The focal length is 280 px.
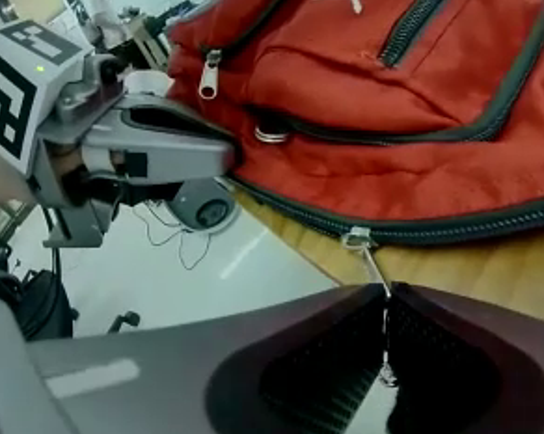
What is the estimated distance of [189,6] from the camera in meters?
2.419

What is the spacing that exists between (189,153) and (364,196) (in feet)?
0.414

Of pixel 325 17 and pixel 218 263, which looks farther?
pixel 218 263

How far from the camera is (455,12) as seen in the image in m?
0.106

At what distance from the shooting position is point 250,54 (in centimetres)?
21.5

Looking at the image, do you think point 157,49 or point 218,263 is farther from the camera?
point 157,49

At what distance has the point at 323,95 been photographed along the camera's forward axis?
0.493 ft

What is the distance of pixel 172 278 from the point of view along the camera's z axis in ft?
5.440

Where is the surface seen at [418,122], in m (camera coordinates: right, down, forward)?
(0.069, -0.046, 0.119)

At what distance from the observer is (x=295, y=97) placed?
16.3 cm

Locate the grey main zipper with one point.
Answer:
(541, 205)

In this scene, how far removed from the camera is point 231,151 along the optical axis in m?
0.213

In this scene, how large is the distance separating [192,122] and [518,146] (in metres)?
0.225

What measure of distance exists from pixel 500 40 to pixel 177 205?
5.347 feet

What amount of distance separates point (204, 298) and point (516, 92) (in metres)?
1.500

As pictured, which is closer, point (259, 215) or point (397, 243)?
point (397, 243)

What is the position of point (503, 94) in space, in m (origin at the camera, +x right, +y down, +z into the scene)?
(0.119, -0.063, 0.104)

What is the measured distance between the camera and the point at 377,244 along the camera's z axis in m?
0.128
